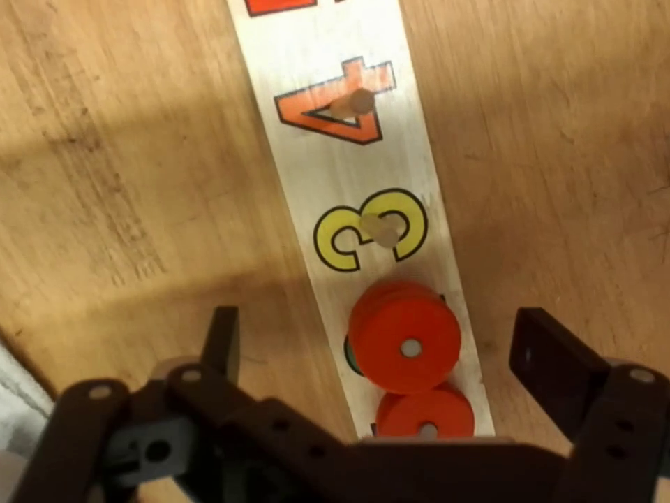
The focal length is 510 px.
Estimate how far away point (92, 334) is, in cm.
20.6
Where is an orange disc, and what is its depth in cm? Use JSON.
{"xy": [433, 414], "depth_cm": 19.0}
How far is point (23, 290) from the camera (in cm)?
20.1
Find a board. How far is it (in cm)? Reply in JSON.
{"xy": [324, 47], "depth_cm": 17.9}
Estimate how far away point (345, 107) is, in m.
0.184
